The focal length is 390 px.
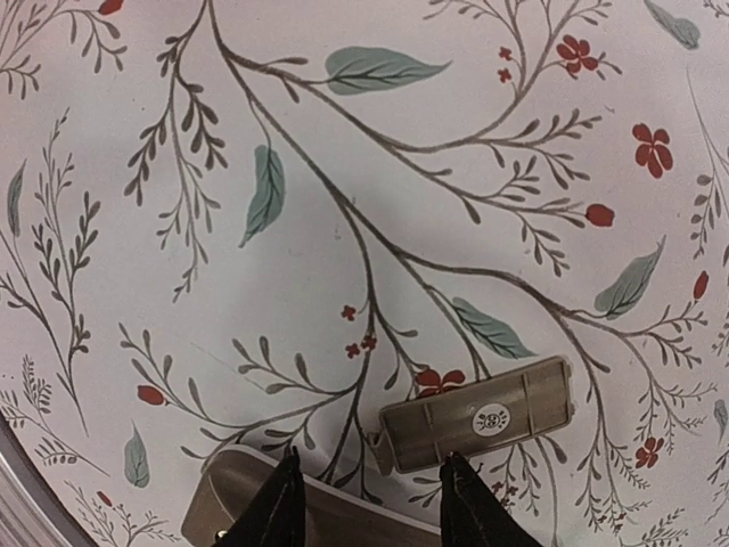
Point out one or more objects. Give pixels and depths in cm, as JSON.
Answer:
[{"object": "tan cover", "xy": [476, 416], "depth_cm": 10.2}]

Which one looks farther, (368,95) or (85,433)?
(85,433)

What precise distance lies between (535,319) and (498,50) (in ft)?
0.24

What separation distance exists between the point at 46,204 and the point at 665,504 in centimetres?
26.5

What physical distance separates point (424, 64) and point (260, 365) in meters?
0.09

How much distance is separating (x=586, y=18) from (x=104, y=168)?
0.15 meters

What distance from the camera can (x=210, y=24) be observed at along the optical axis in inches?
3.60

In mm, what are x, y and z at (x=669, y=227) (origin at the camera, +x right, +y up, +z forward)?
(92, 13, 93)

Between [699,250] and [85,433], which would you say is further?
[85,433]

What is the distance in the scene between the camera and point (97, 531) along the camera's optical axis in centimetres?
12.4

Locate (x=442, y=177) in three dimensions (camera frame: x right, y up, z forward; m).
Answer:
(0.019, 0.024, 0.095)

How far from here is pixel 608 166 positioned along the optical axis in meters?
0.09

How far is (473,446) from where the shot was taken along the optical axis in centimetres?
10.4

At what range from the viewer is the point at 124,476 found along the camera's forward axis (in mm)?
116

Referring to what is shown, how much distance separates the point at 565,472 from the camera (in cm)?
10.6

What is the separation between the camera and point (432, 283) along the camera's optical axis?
0.326 feet

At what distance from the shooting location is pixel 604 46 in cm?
8.7
